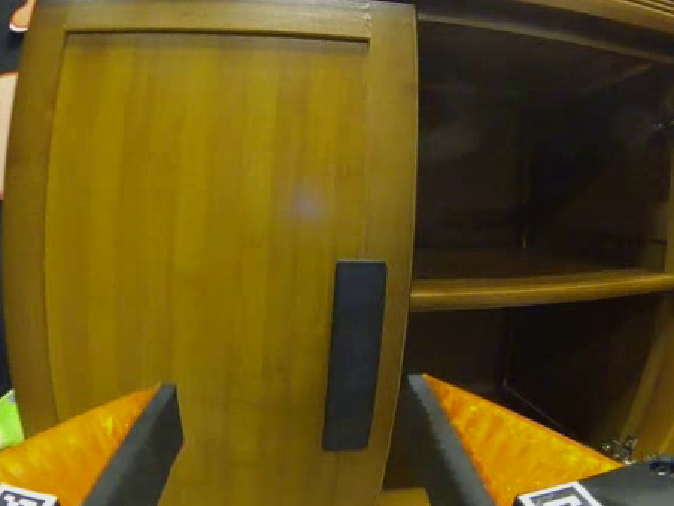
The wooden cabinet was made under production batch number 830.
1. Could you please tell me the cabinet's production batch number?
The cabinet's production batch number is 830.
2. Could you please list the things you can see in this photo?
I can see a wooden cabinet door, a dark vertical strip on it, a shelf, metal hinge hardware, orange and dark gripper fingers, and parts of black-and-white markers.
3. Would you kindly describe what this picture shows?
It shows a close view of a wooden cabinet with a door panel on the left and open, empty-looking shelves on the right, with two orange and dark gripper fingers at the bottom.
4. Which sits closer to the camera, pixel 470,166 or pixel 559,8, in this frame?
pixel 559,8
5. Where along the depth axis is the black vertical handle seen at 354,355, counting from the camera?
31 cm
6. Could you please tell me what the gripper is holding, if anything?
The gripper doesn't appear to be holding anything, as its fingers are apart in front of the cabinet.
